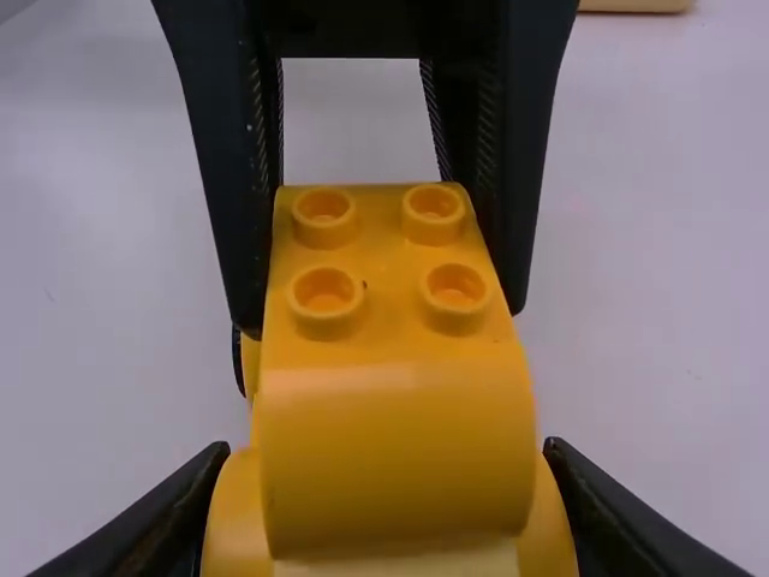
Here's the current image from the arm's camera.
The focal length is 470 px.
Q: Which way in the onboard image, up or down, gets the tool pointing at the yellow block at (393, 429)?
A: Up
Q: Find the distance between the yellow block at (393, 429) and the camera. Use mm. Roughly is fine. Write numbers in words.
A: Fifty-seven millimetres
